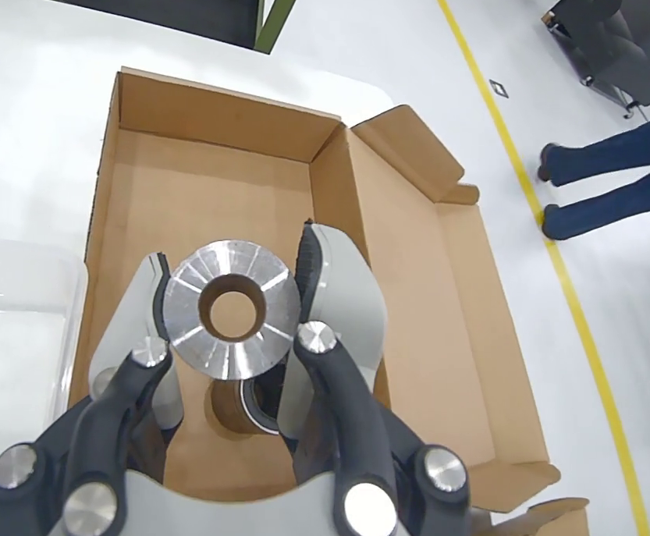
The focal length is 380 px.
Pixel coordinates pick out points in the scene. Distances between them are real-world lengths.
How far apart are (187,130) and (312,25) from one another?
1.67 metres

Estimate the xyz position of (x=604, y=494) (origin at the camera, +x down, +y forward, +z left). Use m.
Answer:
(0.793, 1.441, -0.974)

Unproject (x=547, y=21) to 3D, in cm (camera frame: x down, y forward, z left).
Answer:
(-209.6, 338.8, -189.6)

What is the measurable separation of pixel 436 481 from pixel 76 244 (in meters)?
0.30

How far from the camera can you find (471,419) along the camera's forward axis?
404 mm

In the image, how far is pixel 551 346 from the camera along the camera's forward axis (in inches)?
62.47

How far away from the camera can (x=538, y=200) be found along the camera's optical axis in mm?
1984

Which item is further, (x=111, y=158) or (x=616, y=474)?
(x=616, y=474)

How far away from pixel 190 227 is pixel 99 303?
0.335ft

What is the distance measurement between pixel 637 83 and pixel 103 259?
4.28 metres

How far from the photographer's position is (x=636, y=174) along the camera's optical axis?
290.8cm

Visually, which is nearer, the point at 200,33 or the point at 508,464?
the point at 508,464

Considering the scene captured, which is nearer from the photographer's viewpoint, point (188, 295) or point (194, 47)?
point (188, 295)

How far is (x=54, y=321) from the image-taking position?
0.800 feet

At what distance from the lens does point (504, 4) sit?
308.9 centimetres

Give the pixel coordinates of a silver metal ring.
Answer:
(196,300)

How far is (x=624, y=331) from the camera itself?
1935mm

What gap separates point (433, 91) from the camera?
1927 millimetres
